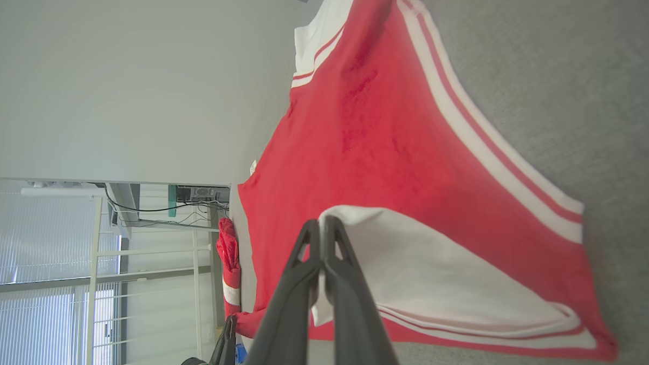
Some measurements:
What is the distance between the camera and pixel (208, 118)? Approximately 86.2 cm.
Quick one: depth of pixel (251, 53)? Approximately 67.5 cm.
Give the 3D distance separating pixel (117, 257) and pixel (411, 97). Approximately 278.6 cm.
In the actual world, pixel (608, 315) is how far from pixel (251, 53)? Approximately 74.5 cm.
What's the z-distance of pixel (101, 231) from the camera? Approximately 216.8 cm.
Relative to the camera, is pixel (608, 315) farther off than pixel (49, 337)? No.
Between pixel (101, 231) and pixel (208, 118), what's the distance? Approximately 210.4 cm.
